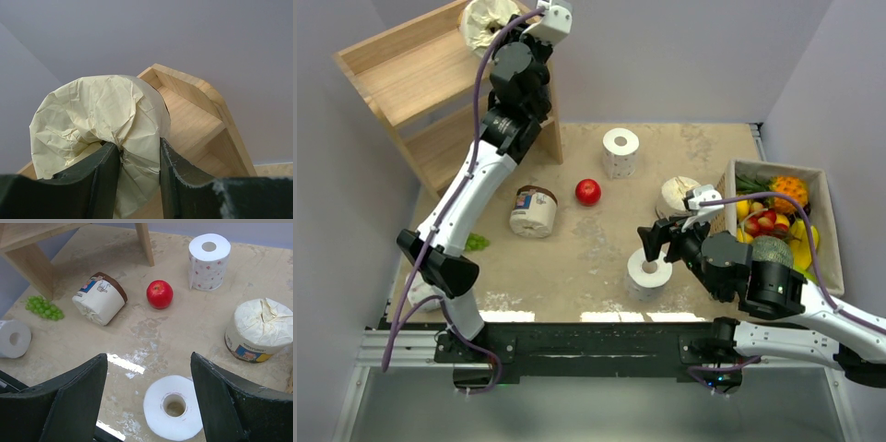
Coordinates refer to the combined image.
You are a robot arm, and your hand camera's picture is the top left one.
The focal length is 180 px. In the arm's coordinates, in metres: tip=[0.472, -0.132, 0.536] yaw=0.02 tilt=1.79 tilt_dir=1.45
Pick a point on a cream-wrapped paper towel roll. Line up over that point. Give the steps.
Cream-wrapped paper towel roll: pixel (98, 118)
Going straight down, the gripper lands at: (139, 140)
Offset right in the image ≈ -0.007 m
Offset up in the image ≈ -0.011 m, after correcting for the viewing angle (in raw pixels, the point is above the landing spot)
Image right, in the arm's axes = (cos(yaw), sin(yaw)) = (cos(0.02), sin(0.02)) = (1.000, 0.020)
Image up, in the arm's axes = (-sin(yaw), cos(yaw)) = (-0.020, 1.000)
Move = offset right × image right + offset up × image up = -0.007 × (1.000, 0.020) + (-0.011) × (-0.020, 1.000) = (-0.007, -0.011) m
New position = tip + move = (0.472, -0.132) + (-0.007, -0.011) = (0.465, -0.143) m
Length of the move = √((-0.007)² + (-0.011)²) = 0.013 m
Lined up already (within 0.02 m)? 0.013 < 0.02, so yes
